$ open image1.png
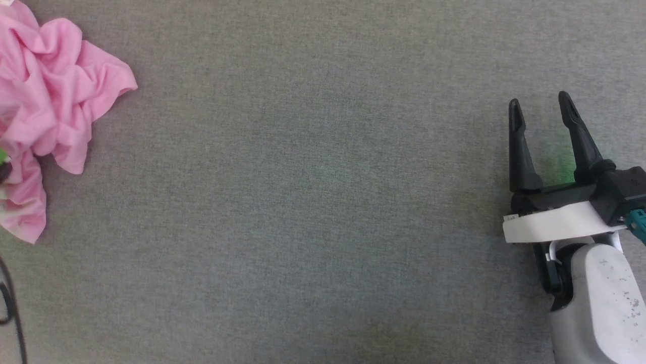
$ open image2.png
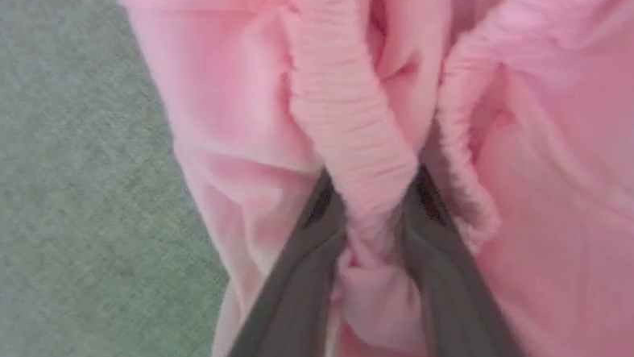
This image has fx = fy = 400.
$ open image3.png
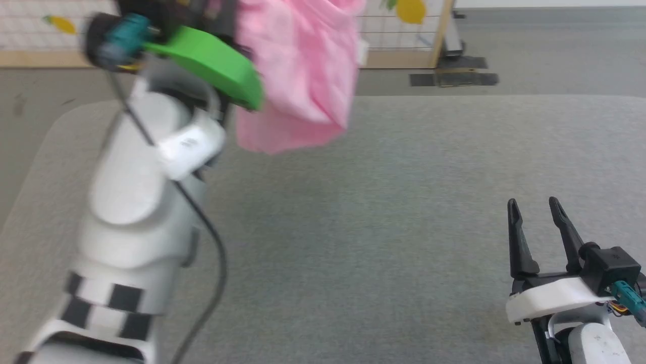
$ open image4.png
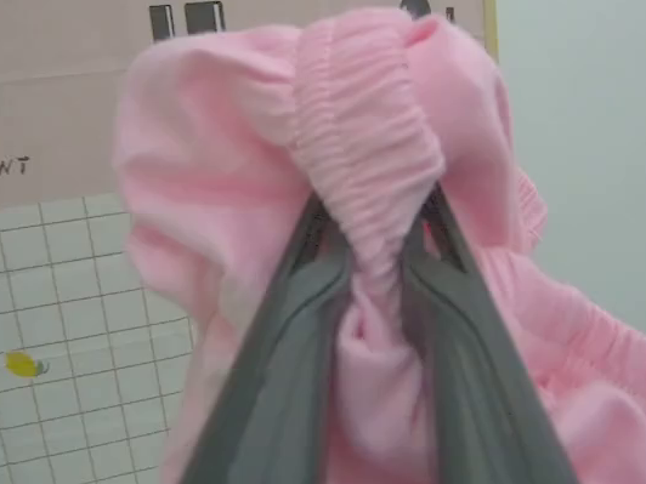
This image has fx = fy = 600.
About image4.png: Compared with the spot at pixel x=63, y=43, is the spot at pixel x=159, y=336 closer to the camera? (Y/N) N.
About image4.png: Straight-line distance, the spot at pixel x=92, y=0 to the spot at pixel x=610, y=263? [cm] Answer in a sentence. From the spot at pixel x=92, y=0 to the spot at pixel x=610, y=263 it is 98.4cm.
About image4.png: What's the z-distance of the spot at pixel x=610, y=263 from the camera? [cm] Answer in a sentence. The spot at pixel x=610, y=263 sits 109.5cm from the camera.
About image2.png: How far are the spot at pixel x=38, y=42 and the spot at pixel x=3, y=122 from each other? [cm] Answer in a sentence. The distance from the spot at pixel x=38, y=42 to the spot at pixel x=3, y=122 is 2.3cm.
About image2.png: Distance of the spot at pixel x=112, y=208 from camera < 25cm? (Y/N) Y.
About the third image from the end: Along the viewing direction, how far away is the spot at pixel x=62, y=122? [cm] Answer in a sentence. The spot at pixel x=62, y=122 has a depth from the camera of 10.5cm.
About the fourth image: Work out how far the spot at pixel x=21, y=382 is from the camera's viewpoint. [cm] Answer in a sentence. Looking through the camera, the spot at pixel x=21, y=382 is about 56.2cm away.
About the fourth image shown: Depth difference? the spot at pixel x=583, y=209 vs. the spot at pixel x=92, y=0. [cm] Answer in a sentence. From the camera, the spot at pixel x=583, y=209 is more distant than the spot at pixel x=92, y=0 by 57.3cm.
